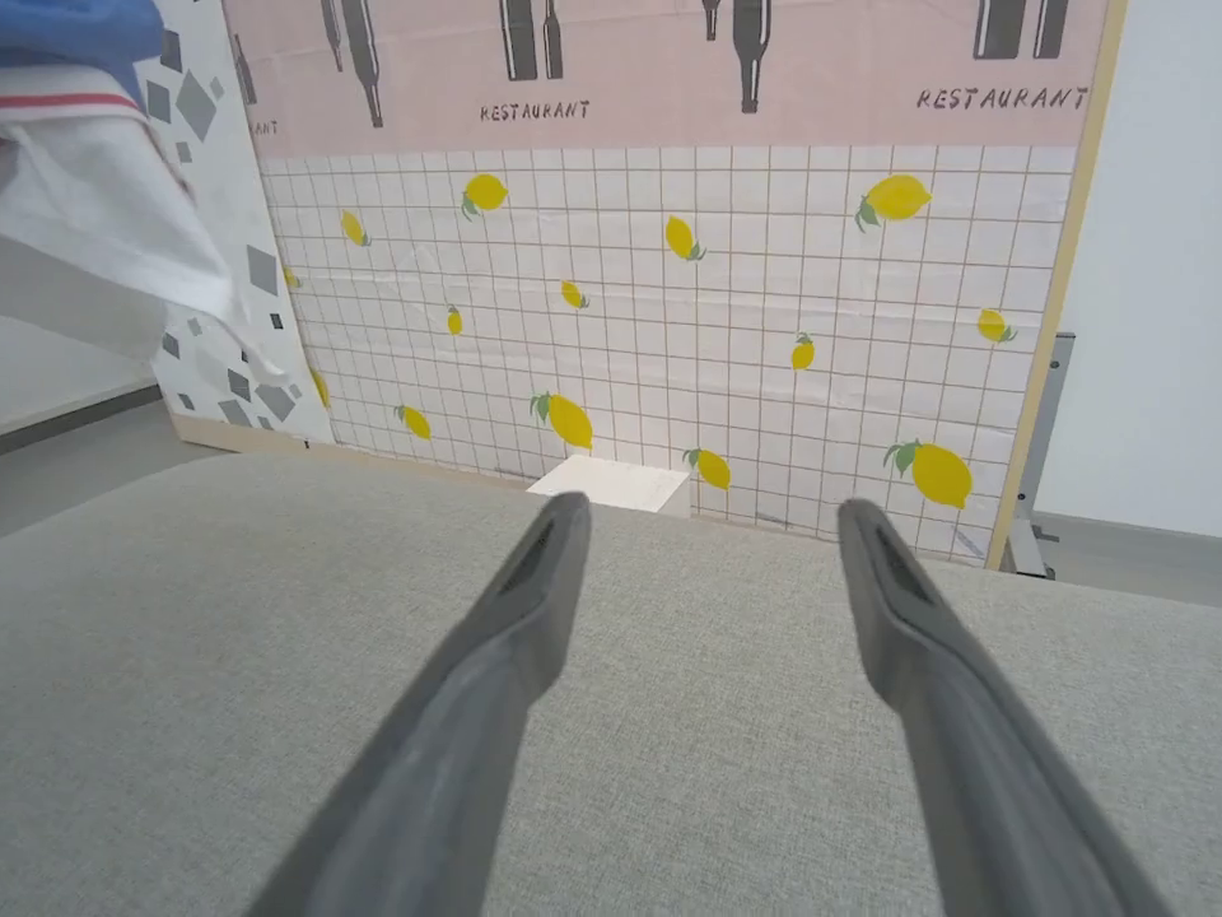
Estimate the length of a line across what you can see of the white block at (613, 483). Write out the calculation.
Real size ~ 22.7 cm
Opposite edges: (549, 473), (688, 495)
Size in the image = sqrt((688 - 549)**2 + (495 - 473)**2) = 141 px
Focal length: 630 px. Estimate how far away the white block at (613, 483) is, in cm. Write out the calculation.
Depth = focal length * real size / size in the image = 630 * 22.7 / 141 = 101.4 cm
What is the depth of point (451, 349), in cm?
108.4
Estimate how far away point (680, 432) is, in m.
0.984
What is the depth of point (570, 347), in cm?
99.4
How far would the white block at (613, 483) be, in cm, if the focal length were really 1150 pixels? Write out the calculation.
Depth = focal length * real size / size in the image = 1150 * 22.7 / 141 = 185.1 cm
